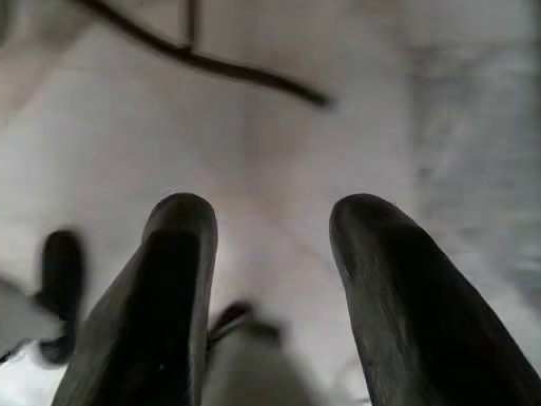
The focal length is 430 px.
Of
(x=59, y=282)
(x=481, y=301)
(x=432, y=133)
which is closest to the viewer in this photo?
(x=481, y=301)

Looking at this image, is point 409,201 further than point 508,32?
No

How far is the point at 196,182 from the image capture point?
0.65 meters

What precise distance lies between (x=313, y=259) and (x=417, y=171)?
0.21 meters

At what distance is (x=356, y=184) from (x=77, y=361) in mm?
617

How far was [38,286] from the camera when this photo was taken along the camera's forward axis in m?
0.62

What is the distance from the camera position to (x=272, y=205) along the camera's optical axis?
651 millimetres

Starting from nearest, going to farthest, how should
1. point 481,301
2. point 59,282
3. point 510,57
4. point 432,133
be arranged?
point 481,301 < point 59,282 < point 432,133 < point 510,57

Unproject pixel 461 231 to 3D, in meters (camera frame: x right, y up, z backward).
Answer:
(0.291, -0.043, -0.667)

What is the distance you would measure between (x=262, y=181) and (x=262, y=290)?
0.16m

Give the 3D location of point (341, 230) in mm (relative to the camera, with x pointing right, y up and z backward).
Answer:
(16, -6, -96)

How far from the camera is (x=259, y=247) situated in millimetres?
643

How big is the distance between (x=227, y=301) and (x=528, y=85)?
0.68 meters

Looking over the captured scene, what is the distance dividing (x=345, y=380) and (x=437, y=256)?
0.62m

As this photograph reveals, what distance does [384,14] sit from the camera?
2.699 ft

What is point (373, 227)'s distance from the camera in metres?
0.08

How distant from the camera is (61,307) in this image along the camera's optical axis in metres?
0.58

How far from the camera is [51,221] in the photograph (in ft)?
2.07

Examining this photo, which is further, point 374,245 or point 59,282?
point 59,282

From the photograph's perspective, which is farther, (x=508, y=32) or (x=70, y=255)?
(x=508, y=32)

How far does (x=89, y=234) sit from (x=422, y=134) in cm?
55.0

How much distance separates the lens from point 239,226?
645 mm

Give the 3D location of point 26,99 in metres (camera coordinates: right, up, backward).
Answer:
(-0.387, 0.164, -0.654)
